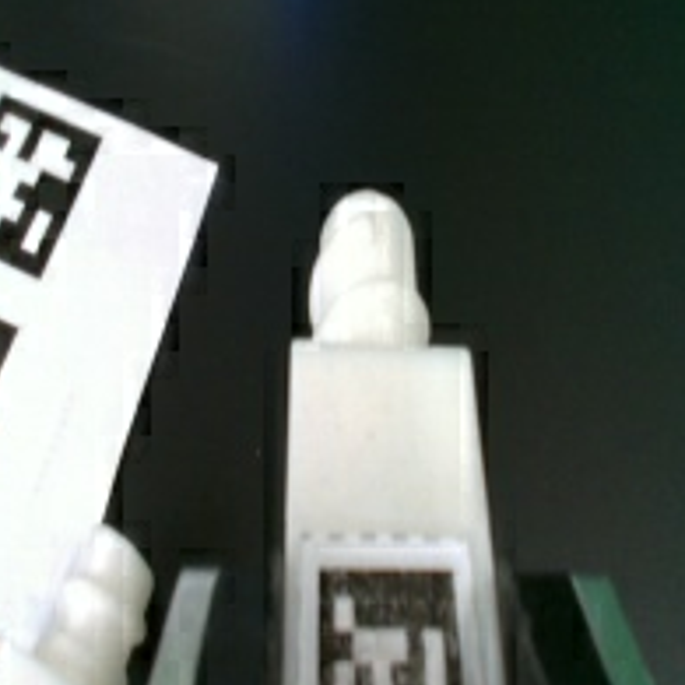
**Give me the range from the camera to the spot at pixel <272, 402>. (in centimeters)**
~20.7 cm.

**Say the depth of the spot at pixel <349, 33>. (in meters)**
~0.287 m.

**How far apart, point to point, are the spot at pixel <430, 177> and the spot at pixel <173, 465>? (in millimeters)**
~135 mm.

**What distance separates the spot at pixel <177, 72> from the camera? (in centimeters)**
~26.3 cm.

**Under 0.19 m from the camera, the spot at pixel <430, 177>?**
No.

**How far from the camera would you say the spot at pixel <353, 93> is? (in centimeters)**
~27.1 cm.

